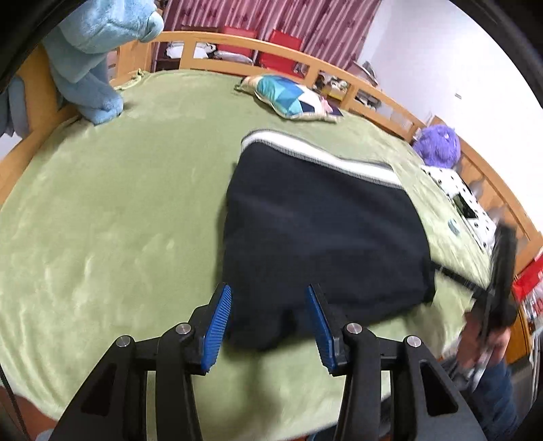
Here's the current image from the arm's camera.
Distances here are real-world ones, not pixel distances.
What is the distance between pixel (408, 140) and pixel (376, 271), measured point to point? 161.5 cm
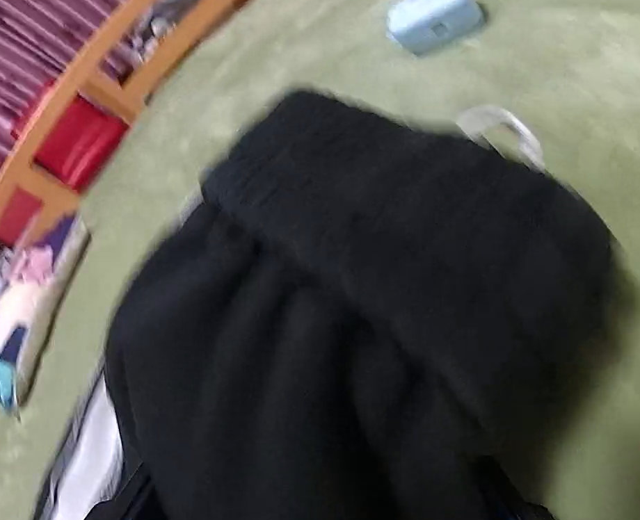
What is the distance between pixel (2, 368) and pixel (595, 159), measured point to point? 75.6 cm
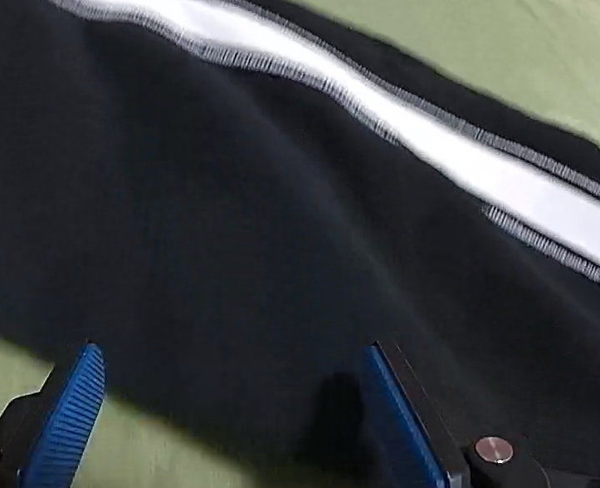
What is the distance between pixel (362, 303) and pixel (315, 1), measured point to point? 24.0 cm
